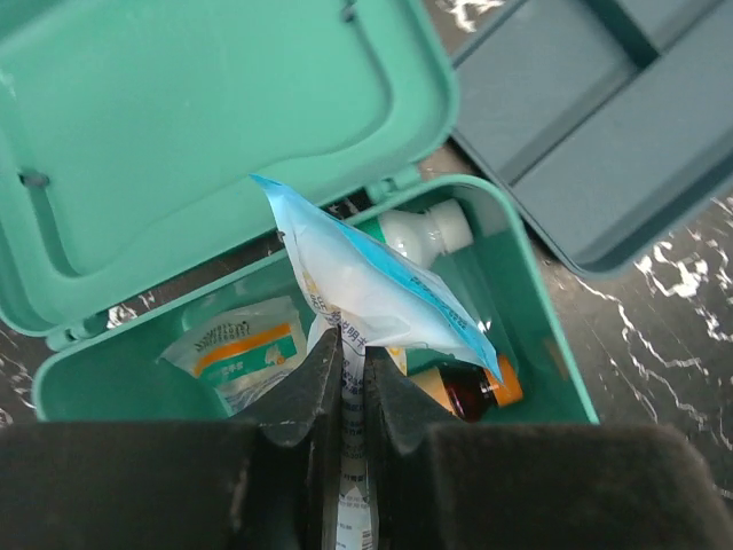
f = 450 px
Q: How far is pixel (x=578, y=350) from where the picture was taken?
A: Pixel (x=578, y=350) sits about 29.4 cm away.
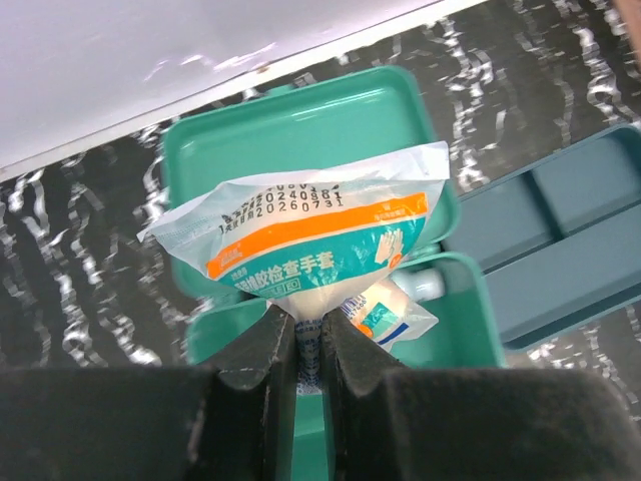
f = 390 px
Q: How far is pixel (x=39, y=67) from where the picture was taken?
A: Pixel (x=39, y=67) sits about 31.3 cm away.
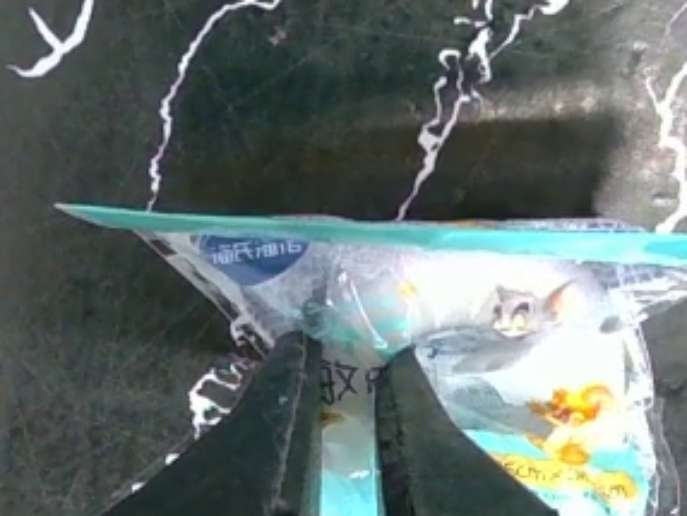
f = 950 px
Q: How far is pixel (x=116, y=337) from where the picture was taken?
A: Pixel (x=116, y=337) sits about 15.0 cm away.
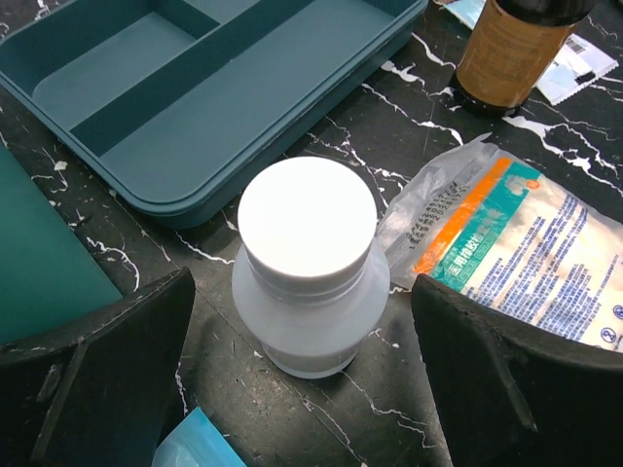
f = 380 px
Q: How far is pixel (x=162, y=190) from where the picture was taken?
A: Pixel (x=162, y=190) sits about 19.4 cm away.
